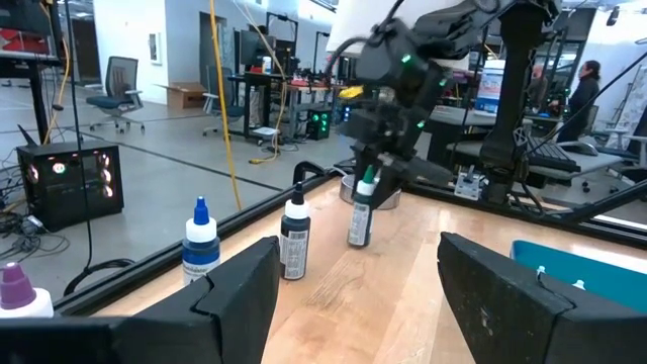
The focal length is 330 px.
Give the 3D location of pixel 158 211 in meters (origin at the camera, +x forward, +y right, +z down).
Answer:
(2.367, -1.222, 0.191)

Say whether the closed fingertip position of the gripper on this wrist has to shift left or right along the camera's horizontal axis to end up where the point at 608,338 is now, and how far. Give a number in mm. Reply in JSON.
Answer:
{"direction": "right", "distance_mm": 31}

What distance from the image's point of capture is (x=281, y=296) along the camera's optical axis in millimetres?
368

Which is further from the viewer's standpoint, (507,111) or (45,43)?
(45,43)

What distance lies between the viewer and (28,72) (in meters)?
2.281

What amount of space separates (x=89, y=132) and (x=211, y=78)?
7.237 feet

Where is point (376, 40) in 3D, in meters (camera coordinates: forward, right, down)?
(0.381, 0.059, -0.169)

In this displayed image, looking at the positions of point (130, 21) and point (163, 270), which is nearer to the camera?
point (163, 270)

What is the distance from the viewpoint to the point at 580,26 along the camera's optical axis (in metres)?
4.149

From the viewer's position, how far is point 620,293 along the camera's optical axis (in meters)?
0.378

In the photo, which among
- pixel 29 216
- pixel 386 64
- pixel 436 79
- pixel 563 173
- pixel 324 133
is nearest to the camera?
pixel 386 64

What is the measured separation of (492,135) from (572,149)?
0.775 m

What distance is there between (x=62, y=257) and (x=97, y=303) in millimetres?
1881

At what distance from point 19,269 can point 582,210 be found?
81.1 centimetres

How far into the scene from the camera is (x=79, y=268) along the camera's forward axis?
1670mm

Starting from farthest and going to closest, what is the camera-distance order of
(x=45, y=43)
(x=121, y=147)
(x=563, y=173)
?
(x=121, y=147) → (x=45, y=43) → (x=563, y=173)

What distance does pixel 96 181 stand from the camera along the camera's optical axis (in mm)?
2190

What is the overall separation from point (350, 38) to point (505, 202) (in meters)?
0.477

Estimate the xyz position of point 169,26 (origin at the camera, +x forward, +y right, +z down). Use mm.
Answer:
(5248, -2540, -2568)

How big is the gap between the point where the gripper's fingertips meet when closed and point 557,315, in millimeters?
61

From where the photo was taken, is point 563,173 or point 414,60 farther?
point 563,173

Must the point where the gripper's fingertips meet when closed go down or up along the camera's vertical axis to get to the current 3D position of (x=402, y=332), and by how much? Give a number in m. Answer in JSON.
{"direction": "down", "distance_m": 0.131}

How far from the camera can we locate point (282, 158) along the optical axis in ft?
13.247

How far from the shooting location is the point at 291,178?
11.018ft

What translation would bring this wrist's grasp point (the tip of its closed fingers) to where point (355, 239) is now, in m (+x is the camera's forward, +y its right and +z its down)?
(0.375, 0.033, 0.060)

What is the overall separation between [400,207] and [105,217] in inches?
89.48

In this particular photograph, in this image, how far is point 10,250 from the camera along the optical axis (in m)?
1.765
